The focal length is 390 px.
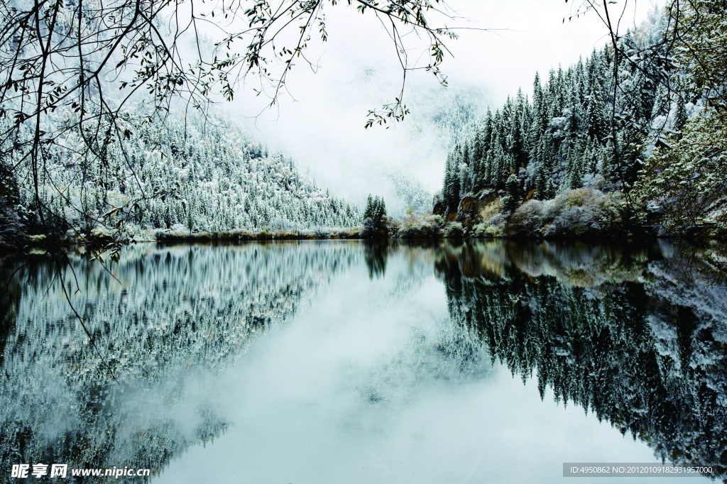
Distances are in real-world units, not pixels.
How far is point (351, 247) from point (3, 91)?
56.1 metres

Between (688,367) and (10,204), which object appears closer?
(10,204)

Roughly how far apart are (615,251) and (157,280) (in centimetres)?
3028

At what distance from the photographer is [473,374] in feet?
24.5

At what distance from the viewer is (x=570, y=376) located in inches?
268

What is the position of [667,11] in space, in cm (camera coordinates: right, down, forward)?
(232, -176, 298)

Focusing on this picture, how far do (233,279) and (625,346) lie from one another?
700 inches

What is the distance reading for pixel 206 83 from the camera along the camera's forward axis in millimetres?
3484

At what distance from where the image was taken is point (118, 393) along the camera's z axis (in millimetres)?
6750

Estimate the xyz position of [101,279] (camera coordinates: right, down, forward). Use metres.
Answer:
(-13.84, 2.01, 20.73)

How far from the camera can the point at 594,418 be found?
18.5 ft

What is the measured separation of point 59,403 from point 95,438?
1513mm

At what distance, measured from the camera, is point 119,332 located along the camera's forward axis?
33.6 feet

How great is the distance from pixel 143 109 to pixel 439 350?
739cm

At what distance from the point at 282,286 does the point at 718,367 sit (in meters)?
15.9

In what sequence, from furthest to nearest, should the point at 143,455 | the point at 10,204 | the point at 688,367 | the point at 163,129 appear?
the point at 688,367 > the point at 143,455 > the point at 163,129 > the point at 10,204

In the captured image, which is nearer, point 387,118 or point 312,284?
point 387,118

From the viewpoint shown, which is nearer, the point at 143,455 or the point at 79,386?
the point at 143,455

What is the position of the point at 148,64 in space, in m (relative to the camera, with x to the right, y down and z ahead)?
(-1.80, -1.49, 3.29)

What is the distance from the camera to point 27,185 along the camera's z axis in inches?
112

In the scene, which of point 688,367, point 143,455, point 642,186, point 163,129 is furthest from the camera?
point 642,186

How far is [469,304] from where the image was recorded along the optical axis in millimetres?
12914

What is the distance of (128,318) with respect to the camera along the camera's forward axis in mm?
11727
